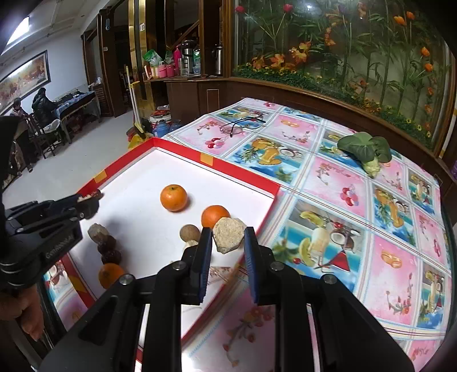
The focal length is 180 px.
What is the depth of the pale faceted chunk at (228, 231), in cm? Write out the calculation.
Actual span ≈ 2.9 cm
Opposite edges: (222, 254), (232, 217)
Span in the image = √((232 − 222)² + (254 − 217)²) = 38 px
Depth = focal length × actual span ÷ span in the image = 180 × 2.9 ÷ 38 = 13.7 cm
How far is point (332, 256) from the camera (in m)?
0.181
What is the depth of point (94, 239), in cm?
17.0
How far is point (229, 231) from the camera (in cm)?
12.9
